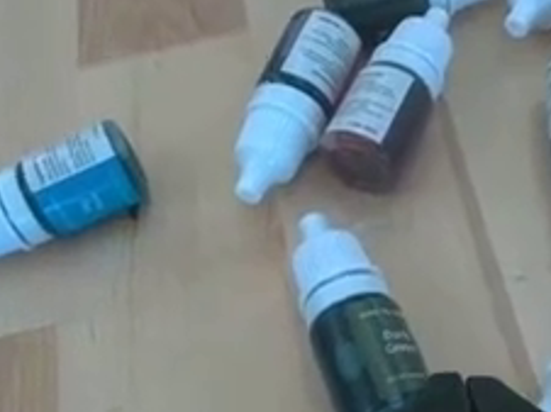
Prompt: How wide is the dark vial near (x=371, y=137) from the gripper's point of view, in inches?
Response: I'd say 0.7 inches.

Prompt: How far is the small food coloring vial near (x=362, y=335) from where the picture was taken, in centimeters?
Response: Looks like 14.5 centimeters.

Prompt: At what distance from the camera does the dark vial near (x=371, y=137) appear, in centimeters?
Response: That's 16.6 centimeters.

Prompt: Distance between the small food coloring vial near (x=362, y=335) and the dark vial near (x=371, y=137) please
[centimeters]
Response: Roughly 4.5 centimeters in a straight line.

